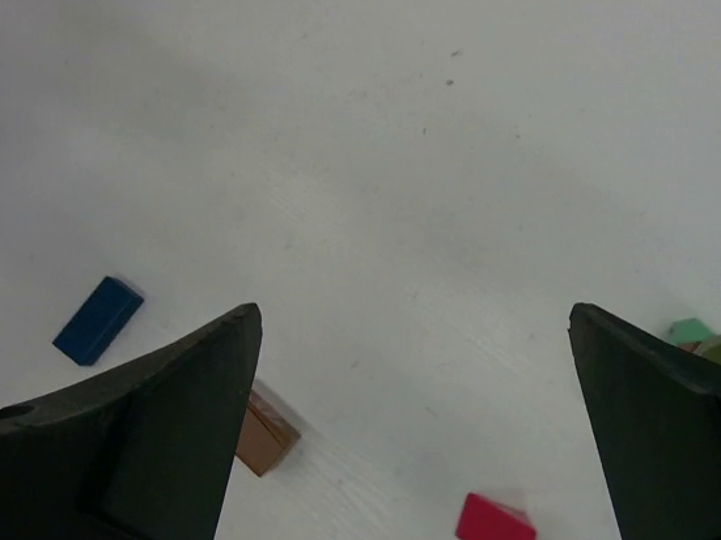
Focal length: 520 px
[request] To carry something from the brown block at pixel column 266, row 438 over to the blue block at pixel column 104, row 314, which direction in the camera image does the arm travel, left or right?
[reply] Left
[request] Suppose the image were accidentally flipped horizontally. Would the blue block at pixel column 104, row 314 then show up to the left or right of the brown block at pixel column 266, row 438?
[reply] Right
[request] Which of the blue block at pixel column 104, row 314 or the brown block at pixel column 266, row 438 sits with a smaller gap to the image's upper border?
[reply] The blue block
